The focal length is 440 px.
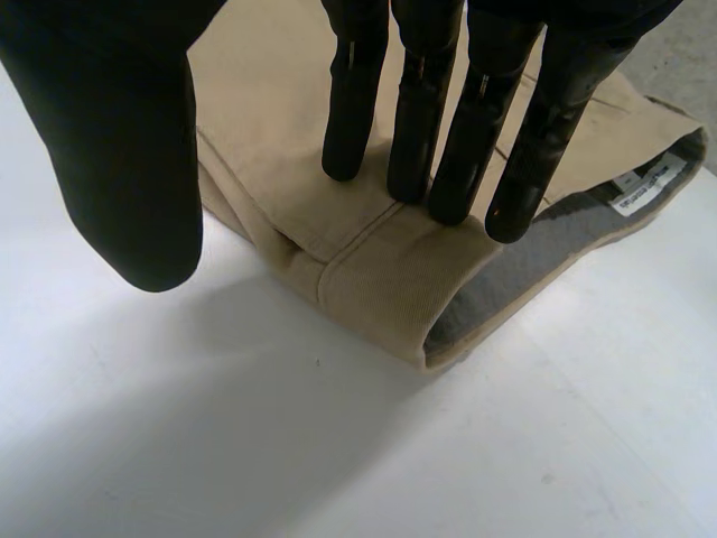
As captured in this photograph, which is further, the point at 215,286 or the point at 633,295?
the point at 633,295

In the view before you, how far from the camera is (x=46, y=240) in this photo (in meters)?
0.14

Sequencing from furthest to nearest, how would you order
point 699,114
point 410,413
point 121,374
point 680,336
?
point 699,114
point 680,336
point 410,413
point 121,374

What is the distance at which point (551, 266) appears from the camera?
0.24 m

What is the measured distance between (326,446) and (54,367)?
0.255 feet

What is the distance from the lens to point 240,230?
0.17 meters

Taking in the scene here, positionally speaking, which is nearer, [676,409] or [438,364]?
[438,364]

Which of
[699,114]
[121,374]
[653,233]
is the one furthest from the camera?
[699,114]

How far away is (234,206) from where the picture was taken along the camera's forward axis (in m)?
0.16

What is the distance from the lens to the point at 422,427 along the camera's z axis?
14.8 cm

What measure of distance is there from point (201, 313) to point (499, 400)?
114 mm

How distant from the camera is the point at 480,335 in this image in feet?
0.61

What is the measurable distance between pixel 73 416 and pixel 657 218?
417 mm

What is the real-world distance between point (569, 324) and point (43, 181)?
9.16 inches

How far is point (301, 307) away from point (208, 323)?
33mm

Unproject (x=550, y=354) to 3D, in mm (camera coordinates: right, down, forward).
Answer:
(88, 40, 198)

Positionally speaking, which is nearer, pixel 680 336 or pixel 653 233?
pixel 680 336

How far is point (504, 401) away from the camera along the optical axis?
16.9 centimetres

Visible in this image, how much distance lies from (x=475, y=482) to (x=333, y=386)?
5.6 cm

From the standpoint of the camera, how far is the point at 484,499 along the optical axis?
0.14m

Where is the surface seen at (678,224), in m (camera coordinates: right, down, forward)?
(0.278, -0.035, 0.375)

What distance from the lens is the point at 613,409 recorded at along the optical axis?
19.1 centimetres

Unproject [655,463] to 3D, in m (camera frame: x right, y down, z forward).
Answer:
(0.124, 0.082, 0.180)
